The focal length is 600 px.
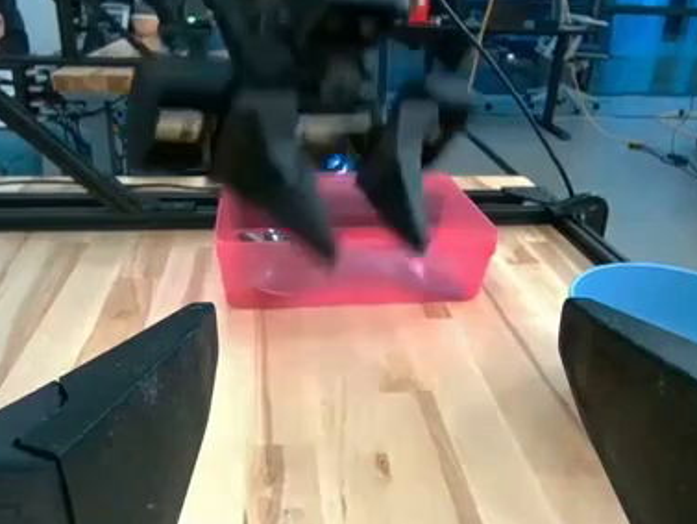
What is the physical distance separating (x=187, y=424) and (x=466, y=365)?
0.405 meters

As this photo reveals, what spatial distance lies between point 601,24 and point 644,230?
7.236 feet

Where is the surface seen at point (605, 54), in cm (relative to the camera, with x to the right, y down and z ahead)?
(196.9, -158.8, 451.6)

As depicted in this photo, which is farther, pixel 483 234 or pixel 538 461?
pixel 483 234

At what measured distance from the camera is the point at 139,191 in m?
0.720

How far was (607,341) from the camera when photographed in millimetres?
100

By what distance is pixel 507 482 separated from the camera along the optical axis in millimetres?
373

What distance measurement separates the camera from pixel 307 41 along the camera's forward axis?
282 millimetres

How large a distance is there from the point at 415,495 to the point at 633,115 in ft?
16.861

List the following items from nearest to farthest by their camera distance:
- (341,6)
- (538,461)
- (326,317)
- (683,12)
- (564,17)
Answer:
(341,6)
(538,461)
(326,317)
(564,17)
(683,12)

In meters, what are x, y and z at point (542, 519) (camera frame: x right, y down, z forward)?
(0.111, 0.147, 0.352)

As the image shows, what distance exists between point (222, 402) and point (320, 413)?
69 mm

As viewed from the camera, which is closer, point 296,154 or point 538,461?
point 296,154

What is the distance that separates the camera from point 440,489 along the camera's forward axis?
0.367 m

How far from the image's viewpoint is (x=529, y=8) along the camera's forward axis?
161.38 inches

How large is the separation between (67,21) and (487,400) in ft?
5.841

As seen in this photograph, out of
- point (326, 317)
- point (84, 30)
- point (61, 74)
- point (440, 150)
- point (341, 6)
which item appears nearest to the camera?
point (341, 6)

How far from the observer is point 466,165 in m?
3.493

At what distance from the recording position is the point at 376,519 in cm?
34.6

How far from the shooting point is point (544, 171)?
348.7 cm

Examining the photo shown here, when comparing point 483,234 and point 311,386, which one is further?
point 483,234

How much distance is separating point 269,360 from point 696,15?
5.334m

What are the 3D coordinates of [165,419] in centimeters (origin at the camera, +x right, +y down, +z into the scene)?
(-2.5, 2.1, 8.3)
